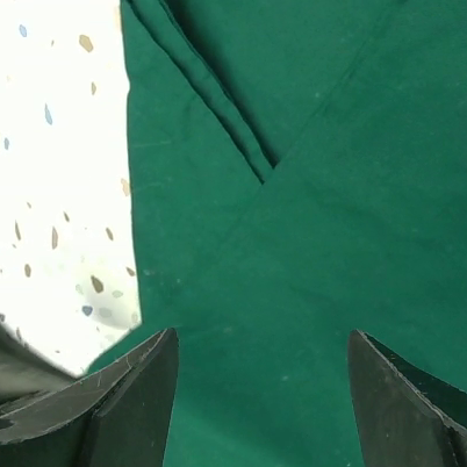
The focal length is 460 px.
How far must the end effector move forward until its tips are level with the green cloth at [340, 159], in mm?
About 124 mm.
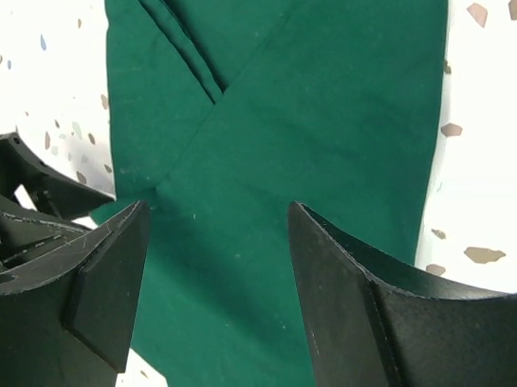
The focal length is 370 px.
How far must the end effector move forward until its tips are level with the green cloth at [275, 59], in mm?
About 130 mm.
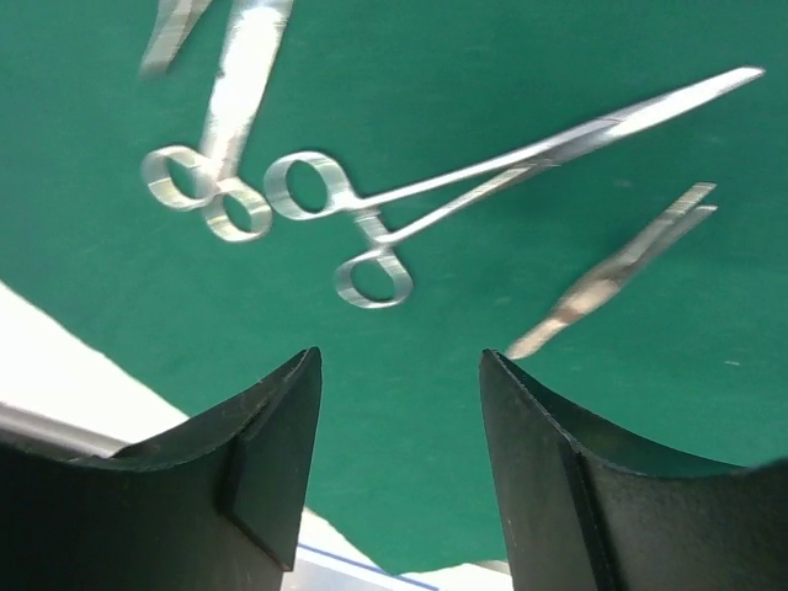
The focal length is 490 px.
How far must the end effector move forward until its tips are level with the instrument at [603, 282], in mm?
About 38 mm.
